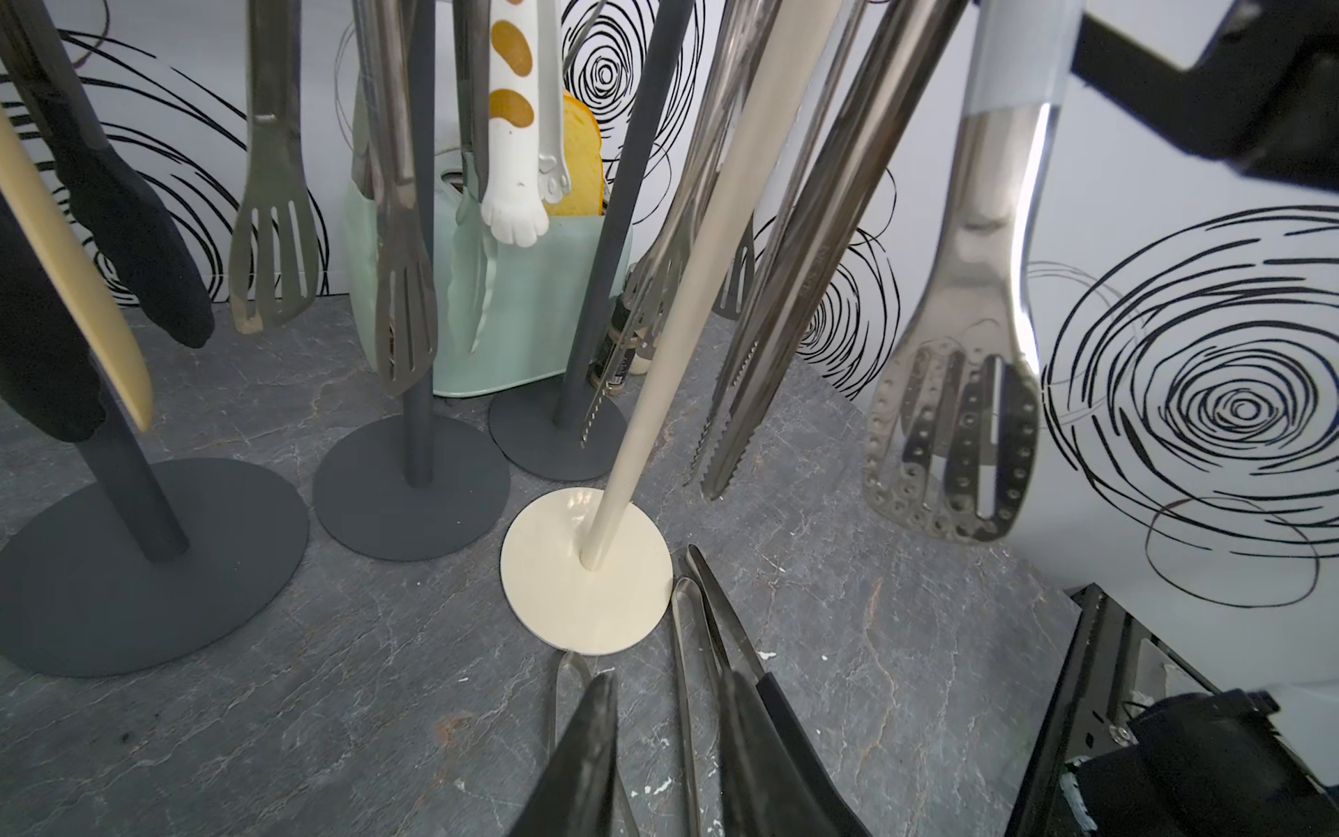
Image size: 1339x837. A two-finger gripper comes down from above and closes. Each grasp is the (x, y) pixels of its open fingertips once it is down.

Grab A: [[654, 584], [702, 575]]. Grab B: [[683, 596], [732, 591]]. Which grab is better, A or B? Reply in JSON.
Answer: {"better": "B", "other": "finger_hits_object"}

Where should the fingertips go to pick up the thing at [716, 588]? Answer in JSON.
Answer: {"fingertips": [[687, 604], [734, 598]]}

